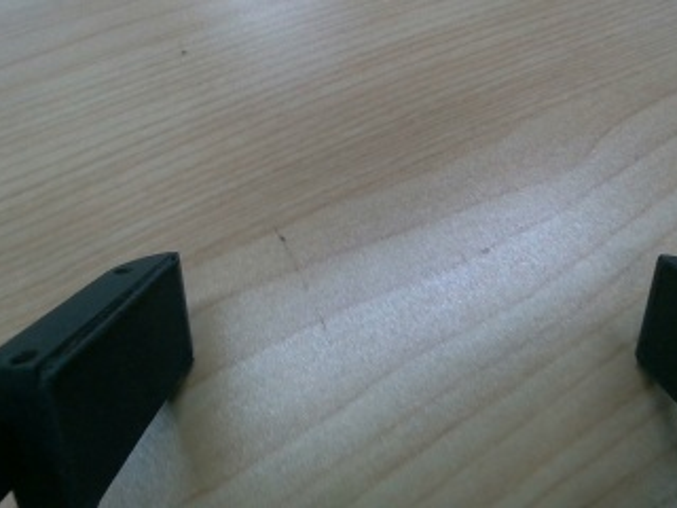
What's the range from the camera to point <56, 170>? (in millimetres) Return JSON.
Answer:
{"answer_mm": 126}
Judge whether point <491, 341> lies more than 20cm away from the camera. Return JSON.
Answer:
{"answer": false}
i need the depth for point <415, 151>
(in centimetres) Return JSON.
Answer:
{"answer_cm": 12.1}
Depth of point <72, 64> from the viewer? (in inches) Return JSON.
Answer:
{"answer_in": 5.6}
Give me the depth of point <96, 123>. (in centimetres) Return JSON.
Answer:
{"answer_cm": 13.1}
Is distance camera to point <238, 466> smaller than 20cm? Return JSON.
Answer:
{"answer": true}
